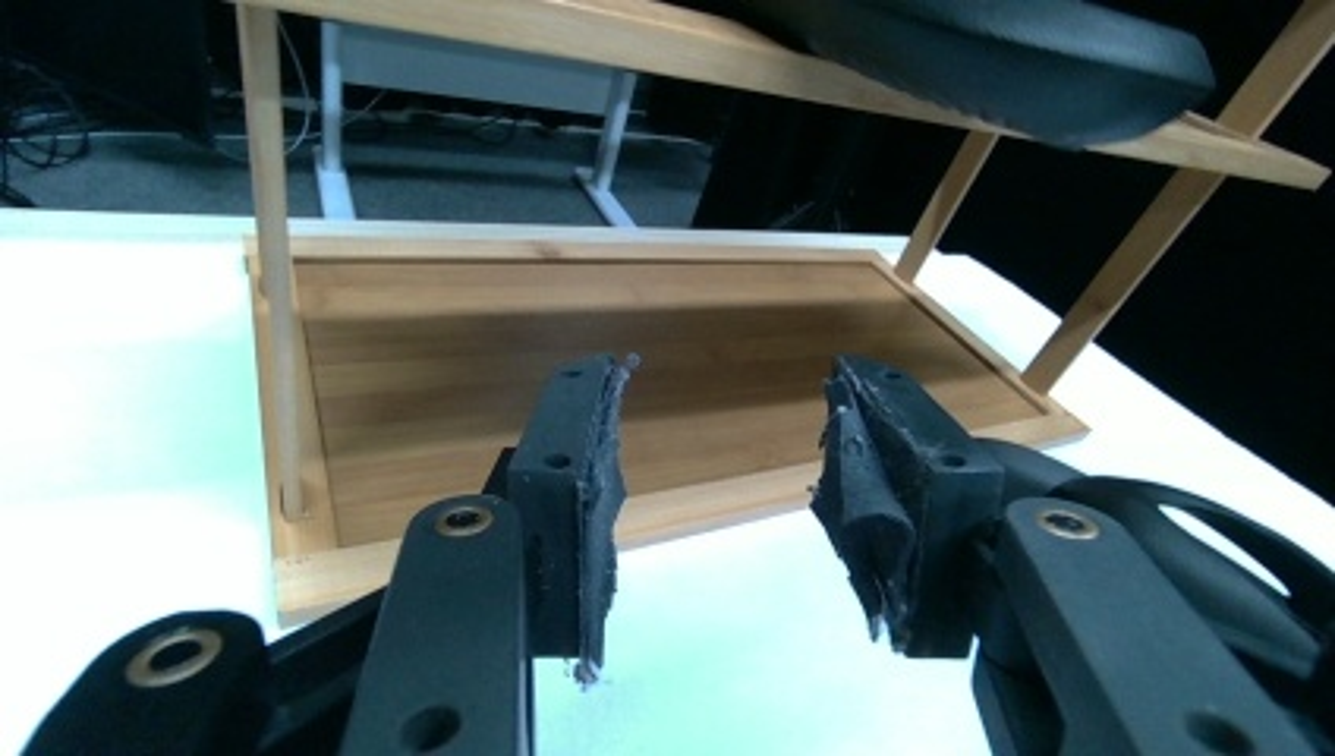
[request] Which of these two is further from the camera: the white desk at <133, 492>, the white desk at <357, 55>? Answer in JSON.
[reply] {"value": "white desk at <357, 55>"}
